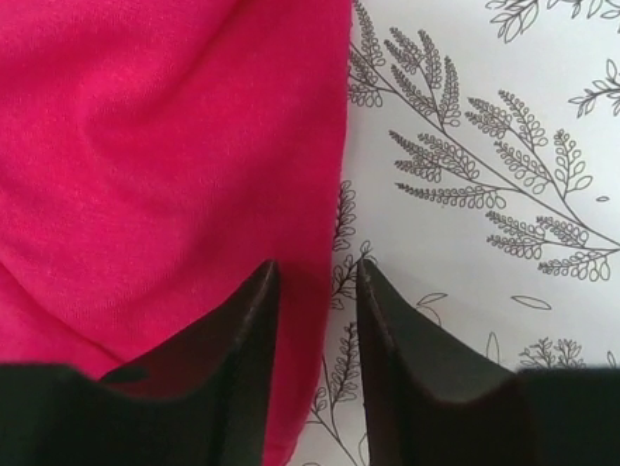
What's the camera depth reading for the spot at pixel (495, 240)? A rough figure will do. Close to 148 millimeters.
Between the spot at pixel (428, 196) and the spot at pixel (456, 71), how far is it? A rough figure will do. Around 33 millimeters.
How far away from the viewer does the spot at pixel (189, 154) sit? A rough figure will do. Maybe 147 millimeters.
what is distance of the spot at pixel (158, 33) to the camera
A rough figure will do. 136 millimeters from the camera.
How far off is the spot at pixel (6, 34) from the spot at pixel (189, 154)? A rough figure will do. About 55 millimeters.
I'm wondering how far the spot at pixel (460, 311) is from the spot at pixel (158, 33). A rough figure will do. About 109 millimeters, straight-line.
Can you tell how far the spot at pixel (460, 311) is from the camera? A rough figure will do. Around 154 millimeters.
